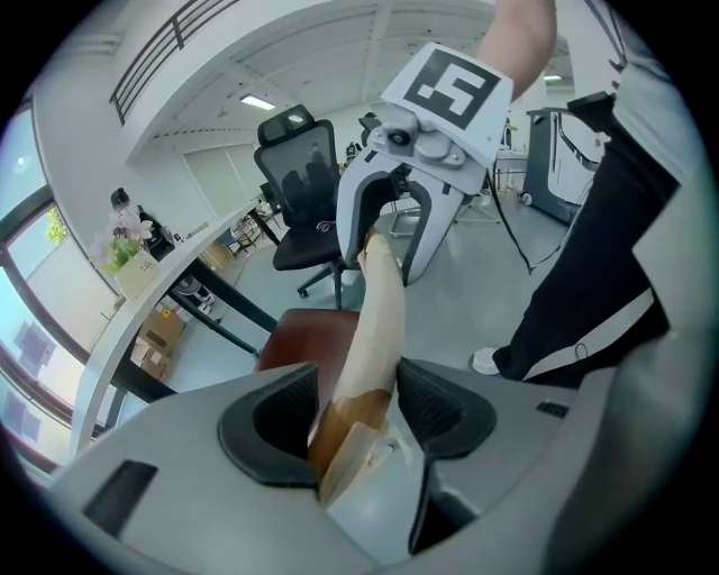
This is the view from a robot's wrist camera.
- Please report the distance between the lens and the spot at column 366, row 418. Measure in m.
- 0.076 m
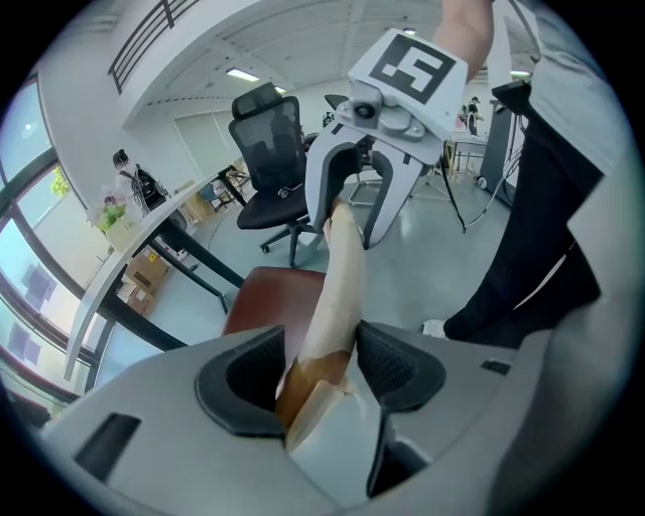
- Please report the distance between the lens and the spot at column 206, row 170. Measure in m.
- 2.946 m
